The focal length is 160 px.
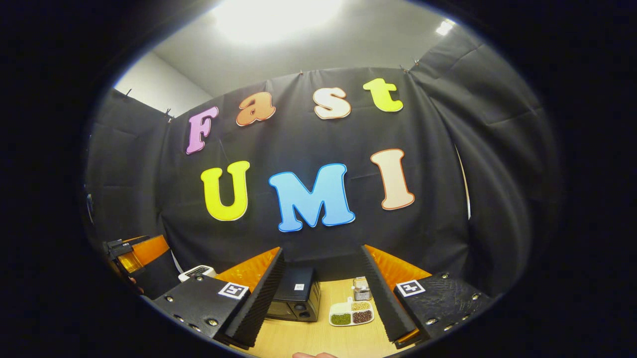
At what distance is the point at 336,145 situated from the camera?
706 mm

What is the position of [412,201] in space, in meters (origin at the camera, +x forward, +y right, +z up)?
(0.662, 0.444, -0.100)

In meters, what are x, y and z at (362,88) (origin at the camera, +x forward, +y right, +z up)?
(0.730, 0.242, 0.612)

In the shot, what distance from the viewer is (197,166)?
0.702 meters

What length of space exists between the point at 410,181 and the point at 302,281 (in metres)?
0.671

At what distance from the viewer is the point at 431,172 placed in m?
0.649

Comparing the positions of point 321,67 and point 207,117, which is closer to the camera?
point 207,117

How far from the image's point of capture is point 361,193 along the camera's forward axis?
0.682 m

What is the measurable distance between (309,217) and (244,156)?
45.8cm

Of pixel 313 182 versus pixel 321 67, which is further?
pixel 321 67

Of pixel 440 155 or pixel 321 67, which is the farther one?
pixel 321 67

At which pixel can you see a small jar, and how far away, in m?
[362, 287], 0.478 m

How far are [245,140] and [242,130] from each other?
0.080 metres

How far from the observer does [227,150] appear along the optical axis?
717mm

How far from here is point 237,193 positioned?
69.2cm

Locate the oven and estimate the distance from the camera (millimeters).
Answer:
[295,299], 339 millimeters

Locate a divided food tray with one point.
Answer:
(351, 313)

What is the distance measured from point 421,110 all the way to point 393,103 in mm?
173

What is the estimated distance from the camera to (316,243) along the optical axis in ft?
2.214

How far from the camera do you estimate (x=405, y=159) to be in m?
0.678
